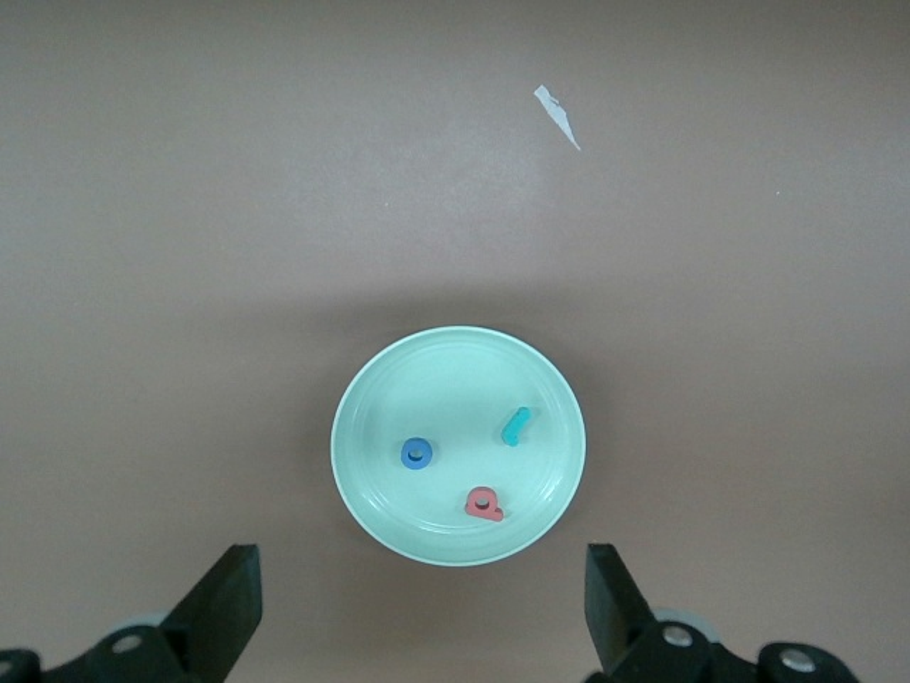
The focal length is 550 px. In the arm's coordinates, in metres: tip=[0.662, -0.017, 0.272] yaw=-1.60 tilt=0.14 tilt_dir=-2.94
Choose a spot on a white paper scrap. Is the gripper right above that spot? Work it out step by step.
White paper scrap: at (548, 100)
Where the gripper would land: (434, 350)
Gap right in the picture ≈ 0.090 m
Gap up in the picture ≈ 0.185 m
Picture right, in the arm's axes = (cos(yaw), sin(yaw)) = (cos(-1.60), sin(-1.60)) = (-0.029, -1.000)
Picture up, in the arm's axes = (-sin(yaw), cos(yaw)) = (1.000, -0.029)
Move = gap right · picture right + gap up · picture up = 0.090 · (-0.029, -1.000) + 0.185 · (1.000, -0.029) = (0.182, -0.095) m
Goal = tip + move = (0.662, -0.017) + (0.182, -0.095) = (0.844, -0.112) m
Distance to move = √(0.182² + (-0.095)²) = 0.205 m
Lined up (within 0.02 m)? 0.205 ≥ 0.02, so no
